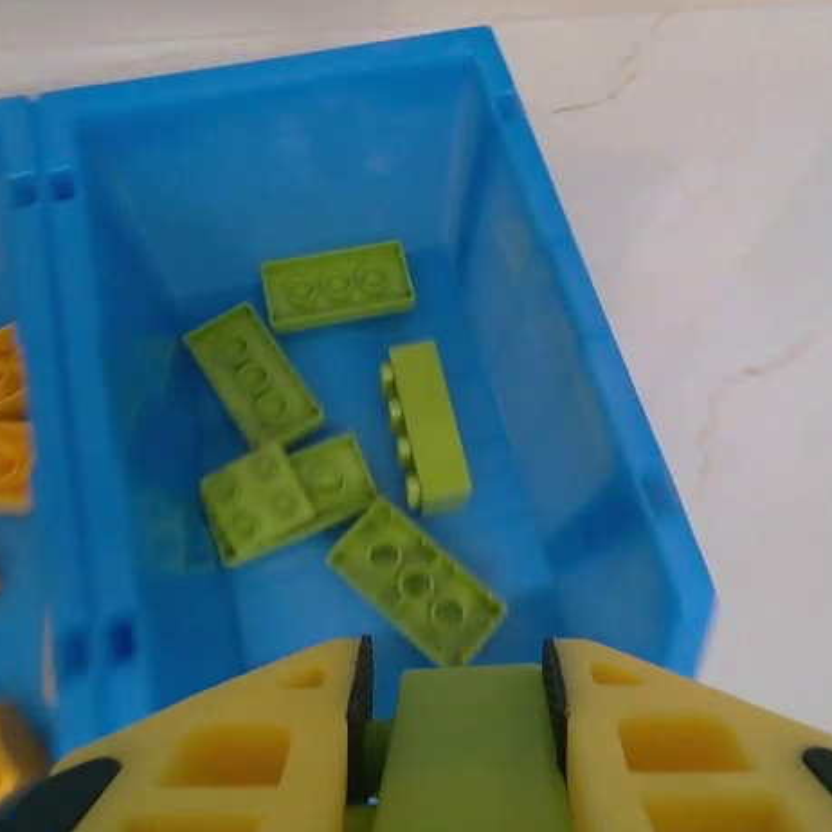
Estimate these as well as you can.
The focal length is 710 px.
### If columns are counted from the image's left edge, is the green brick seen at (474, 780)'s column number minus the green lego seen at (245, 366)'s negative or positive?
Positive

### A crop window is centered on the lime-green rectangular plastic brick seen at (346, 285). To re-center it on the green brick seen at (474, 780), which way should it slide, left or right?
Right

### Would cropping away the left half of this picture keep the green lego seen at (245, 366) in view?
No

